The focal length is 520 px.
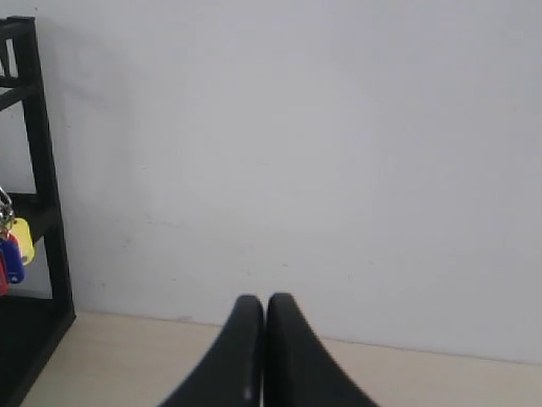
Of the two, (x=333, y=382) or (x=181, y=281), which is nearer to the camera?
(x=333, y=382)

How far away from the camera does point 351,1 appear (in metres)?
0.498

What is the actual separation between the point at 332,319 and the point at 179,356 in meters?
0.199

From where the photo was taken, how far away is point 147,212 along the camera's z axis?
0.634m

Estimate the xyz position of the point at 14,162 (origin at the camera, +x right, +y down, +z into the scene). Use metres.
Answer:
(-0.311, -0.050, 0.630)

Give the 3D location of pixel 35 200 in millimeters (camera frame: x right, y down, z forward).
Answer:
(-280, -3, 617)

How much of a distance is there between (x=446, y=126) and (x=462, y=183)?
0.225ft

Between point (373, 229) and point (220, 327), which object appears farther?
point (220, 327)

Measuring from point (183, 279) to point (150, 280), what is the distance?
0.151 ft

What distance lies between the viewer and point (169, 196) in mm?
620

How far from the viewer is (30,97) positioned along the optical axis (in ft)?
1.814

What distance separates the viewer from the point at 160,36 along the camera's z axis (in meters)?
0.535

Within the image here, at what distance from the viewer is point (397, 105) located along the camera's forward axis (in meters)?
0.536

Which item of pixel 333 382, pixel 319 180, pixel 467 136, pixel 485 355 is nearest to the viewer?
pixel 333 382

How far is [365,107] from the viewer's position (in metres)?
0.541

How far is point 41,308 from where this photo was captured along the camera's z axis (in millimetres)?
694

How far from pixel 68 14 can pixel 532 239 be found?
1.831ft

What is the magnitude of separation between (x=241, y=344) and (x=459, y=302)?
599 millimetres

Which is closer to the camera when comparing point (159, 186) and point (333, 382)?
point (333, 382)

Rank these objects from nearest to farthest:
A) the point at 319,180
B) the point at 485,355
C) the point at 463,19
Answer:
the point at 463,19
the point at 319,180
the point at 485,355

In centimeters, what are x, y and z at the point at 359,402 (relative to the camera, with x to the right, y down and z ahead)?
(1.3, 2.9, 7.6)

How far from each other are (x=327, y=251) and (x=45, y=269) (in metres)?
0.374

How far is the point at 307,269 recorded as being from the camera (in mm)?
642
